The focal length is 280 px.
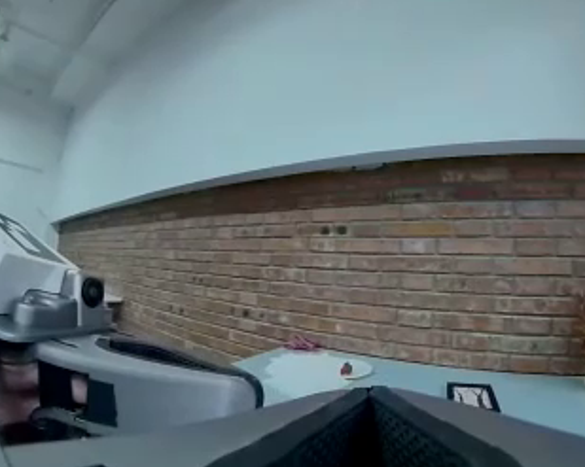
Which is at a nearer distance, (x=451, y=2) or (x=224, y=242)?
(x=451, y=2)

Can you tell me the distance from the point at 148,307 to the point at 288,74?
1587mm

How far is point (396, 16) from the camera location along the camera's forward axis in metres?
0.884

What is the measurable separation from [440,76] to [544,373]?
973 millimetres

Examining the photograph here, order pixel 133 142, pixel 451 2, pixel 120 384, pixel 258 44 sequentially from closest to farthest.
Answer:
pixel 120 384, pixel 451 2, pixel 258 44, pixel 133 142

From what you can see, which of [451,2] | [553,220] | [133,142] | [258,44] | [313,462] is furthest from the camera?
[133,142]

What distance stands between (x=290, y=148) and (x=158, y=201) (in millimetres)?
1181

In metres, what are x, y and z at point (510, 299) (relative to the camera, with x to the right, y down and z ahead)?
(0.619, 0.192, 0.653)

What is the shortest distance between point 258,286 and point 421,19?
1.225 m

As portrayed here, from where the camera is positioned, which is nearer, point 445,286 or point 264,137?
point 445,286

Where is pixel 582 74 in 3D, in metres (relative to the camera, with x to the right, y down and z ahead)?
(0.777, -0.485, 0.487)

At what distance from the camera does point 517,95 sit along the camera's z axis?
0.604 m

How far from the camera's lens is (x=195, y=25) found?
181.5cm

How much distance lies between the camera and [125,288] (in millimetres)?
2057

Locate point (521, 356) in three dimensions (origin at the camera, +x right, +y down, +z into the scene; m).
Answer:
(0.640, 0.360, 0.603)

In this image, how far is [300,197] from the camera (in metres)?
1.170

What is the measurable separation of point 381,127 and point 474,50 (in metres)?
0.400

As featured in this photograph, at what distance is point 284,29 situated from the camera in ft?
4.030

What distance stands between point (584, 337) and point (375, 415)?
747 millimetres

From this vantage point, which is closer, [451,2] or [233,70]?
[451,2]

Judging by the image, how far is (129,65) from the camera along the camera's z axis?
2518mm

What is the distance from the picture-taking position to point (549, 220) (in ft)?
2.002

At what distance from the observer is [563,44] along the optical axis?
52.3 centimetres
